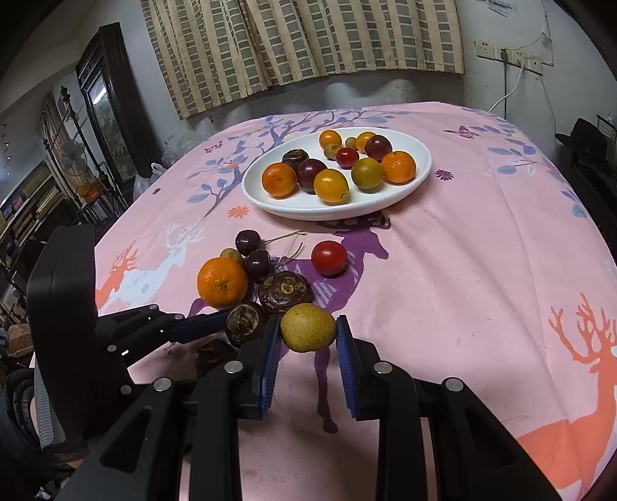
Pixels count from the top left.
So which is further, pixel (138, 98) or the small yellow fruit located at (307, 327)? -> Pixel (138, 98)
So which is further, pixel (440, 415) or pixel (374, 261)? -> Pixel (374, 261)
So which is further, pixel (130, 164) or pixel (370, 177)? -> Pixel (130, 164)
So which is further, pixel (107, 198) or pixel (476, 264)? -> Pixel (107, 198)
